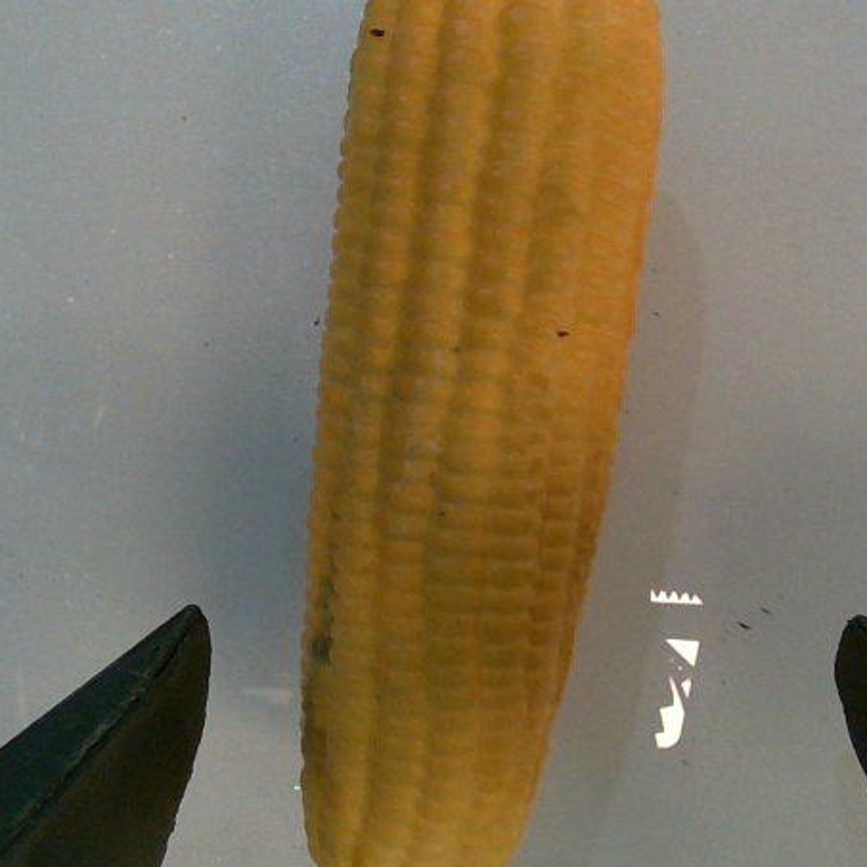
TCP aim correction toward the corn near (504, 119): 0.1in to the left; 2.4in up
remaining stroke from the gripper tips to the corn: 1.2in
